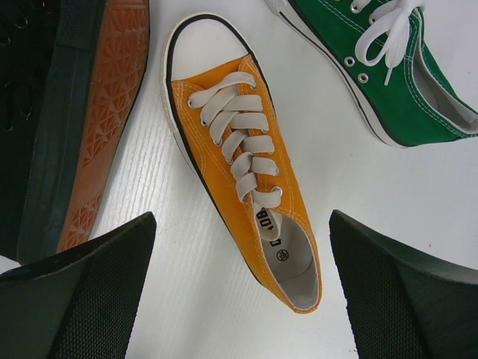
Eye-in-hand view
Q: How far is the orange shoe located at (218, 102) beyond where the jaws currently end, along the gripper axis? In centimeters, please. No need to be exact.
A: approx. 10cm
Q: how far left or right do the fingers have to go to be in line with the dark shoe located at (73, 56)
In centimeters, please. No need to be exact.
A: left 9cm
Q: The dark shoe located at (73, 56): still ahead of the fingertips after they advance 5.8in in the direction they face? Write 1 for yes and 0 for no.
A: 0
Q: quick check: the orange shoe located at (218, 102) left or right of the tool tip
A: left
